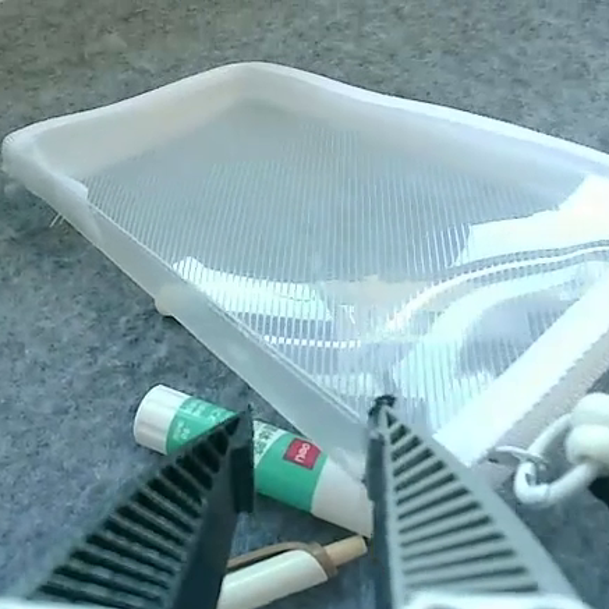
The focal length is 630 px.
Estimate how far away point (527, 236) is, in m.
0.21
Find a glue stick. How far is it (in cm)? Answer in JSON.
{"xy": [296, 474], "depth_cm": 17.4}
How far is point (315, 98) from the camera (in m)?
0.28
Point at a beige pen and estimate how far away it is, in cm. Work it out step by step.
Pixel: (268, 574)
Edges: (277, 545), (295, 592)
Apparent size = sqrt((295 - 277)**2 + (592 - 545)**2) = 50 px
Real size ~ 1.3 cm
Distance from the camera = focal length * real size / apparent size = 630 * 1.3 / 50 = 16.4 cm
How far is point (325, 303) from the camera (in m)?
0.21
